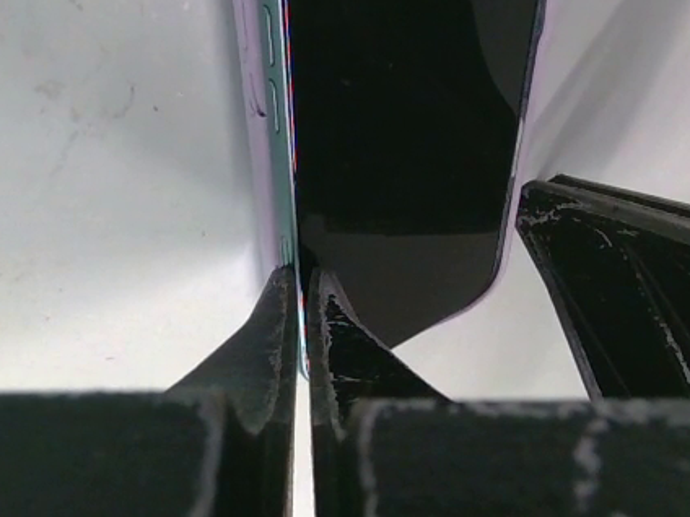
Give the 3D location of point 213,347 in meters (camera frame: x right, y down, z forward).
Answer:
(-0.035, 0.023, 0.173)

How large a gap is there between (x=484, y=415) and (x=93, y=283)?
12.4cm

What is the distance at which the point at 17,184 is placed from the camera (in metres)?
0.122

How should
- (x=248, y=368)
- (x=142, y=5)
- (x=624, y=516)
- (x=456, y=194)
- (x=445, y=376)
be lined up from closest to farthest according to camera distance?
(x=624, y=516) < (x=248, y=368) < (x=142, y=5) < (x=456, y=194) < (x=445, y=376)

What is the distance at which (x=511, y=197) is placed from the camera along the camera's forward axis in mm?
179

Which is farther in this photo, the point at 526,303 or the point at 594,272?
the point at 526,303

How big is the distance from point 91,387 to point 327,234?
2.79 inches

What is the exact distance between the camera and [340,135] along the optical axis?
13.4 centimetres

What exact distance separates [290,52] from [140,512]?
9.9cm

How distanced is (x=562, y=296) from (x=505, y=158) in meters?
0.044

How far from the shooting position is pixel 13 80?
11.1 cm

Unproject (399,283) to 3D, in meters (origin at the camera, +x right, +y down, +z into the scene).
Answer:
(0.014, 0.006, 0.172)

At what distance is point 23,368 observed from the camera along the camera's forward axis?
0.147m

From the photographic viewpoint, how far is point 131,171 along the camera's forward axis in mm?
133

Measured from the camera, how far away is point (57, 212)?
130 mm

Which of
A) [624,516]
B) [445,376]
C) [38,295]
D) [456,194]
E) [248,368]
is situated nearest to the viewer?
[624,516]

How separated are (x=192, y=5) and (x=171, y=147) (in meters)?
0.030

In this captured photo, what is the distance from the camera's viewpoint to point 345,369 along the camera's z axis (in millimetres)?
92

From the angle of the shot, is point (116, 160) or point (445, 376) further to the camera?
point (445, 376)

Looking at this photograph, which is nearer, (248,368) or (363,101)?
(248,368)

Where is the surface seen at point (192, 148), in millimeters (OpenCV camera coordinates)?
(-33, -24, 137)

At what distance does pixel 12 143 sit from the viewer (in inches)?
4.62

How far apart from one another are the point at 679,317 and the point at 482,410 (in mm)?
144
